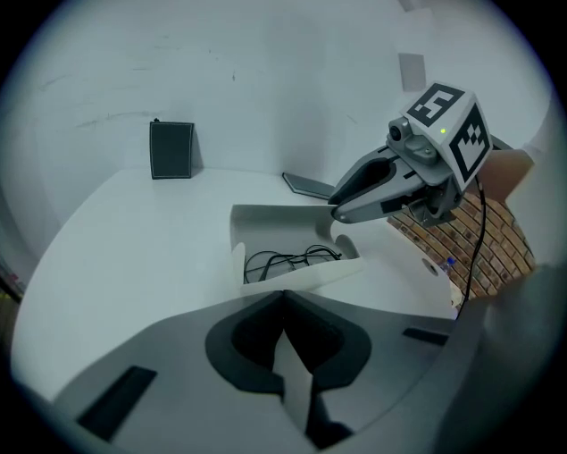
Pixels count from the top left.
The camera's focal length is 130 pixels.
From the camera, how far is the spot at 376,131? (in inches) Reply in plain English. Close to 22.7 inches.
camera to the spot at 341,210 distance pls
(in inches) Reply in plain English. Around 6.1 inches.
Give the 3D distance separating the spot at 341,210 and the spot at 371,188. (in inches) Reply in plain English. 1.7 inches
Camera distance of the spot at 183,157? (in inches) Reply in plain English. Close to 9.1 inches.
